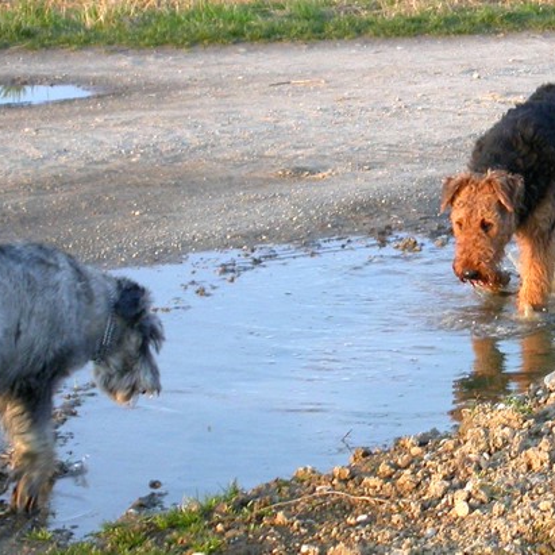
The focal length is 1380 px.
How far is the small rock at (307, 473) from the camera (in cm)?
580.9
